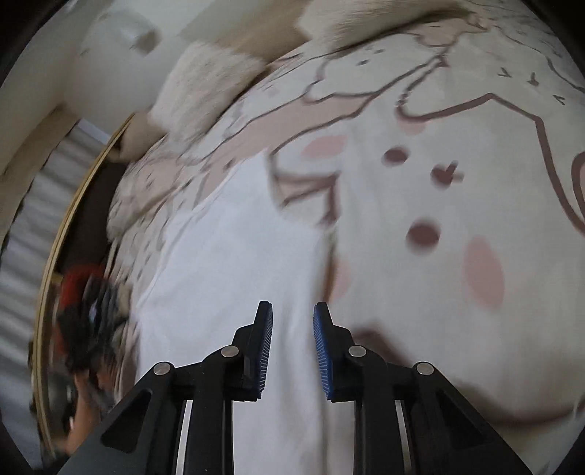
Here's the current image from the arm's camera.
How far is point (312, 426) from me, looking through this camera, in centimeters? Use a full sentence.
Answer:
Relative to the camera, point (312, 426) sits at a depth of 12.4 centimeters.
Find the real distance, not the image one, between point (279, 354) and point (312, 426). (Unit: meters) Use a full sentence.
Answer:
Measured in 3D, the distance from point (279, 354) to point (312, 426) is 0.066 meters.
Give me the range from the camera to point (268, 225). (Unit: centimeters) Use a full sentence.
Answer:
The distance from the camera to point (268, 225) is 24.0 centimeters.
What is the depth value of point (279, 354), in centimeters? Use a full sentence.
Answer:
The camera is separated from point (279, 354) by 16.7 centimeters.
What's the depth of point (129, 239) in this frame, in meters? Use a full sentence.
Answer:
Point (129, 239) lies at roughly 0.671 meters from the camera.
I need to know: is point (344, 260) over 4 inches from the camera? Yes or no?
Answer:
yes
